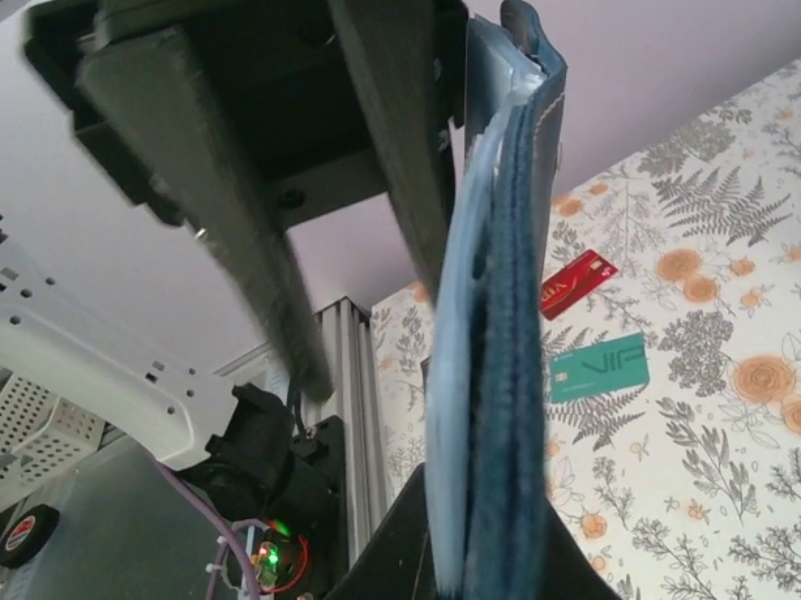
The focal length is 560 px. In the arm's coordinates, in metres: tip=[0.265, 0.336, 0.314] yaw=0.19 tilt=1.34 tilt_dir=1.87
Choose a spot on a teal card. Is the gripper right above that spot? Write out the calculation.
Teal card: pixel (600, 368)
Going straight down, the gripper lands: below the picture
Error right in the picture ≈ -0.029 m
Error up in the picture ≈ 0.277 m
Picture right, in the arm's axes = (cos(yaw), sin(yaw)) = (cos(0.19), sin(0.19)) = (0.982, 0.189)
Picture up, in the arm's axes = (-sin(yaw), cos(yaw)) = (-0.189, 0.982)
Move = error right × picture right + error up × picture up = -0.029 × (0.982, 0.189) + 0.277 × (-0.189, 0.982) = (-0.081, 0.267) m
New position = tip + move = (0.265, 0.336) + (-0.081, 0.267) = (0.184, 0.603) m
Length of the move = √((-0.081)² + 0.267²) = 0.279 m
Lined up (within 0.02 m)? 0.279 ≥ 0.02, so no
